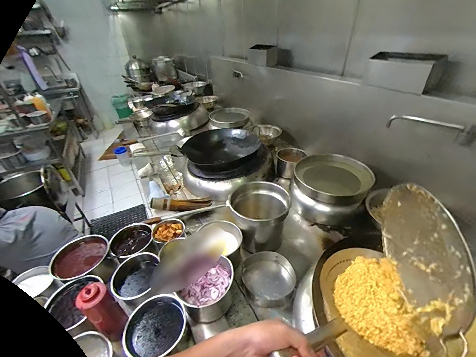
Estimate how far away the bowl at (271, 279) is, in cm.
79.8
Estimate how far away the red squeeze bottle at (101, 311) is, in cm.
59.2
